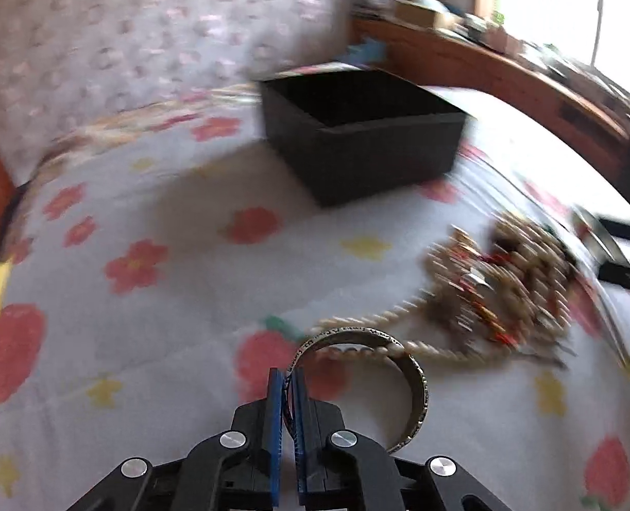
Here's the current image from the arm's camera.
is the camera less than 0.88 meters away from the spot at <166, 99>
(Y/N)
N
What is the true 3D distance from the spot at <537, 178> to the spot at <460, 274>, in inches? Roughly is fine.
About 8 inches
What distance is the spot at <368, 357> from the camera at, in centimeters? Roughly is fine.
About 13 centimeters
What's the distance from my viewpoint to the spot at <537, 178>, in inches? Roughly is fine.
About 10 inches
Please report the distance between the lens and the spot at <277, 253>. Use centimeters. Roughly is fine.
About 18 centimeters
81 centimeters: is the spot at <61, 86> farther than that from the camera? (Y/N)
Y
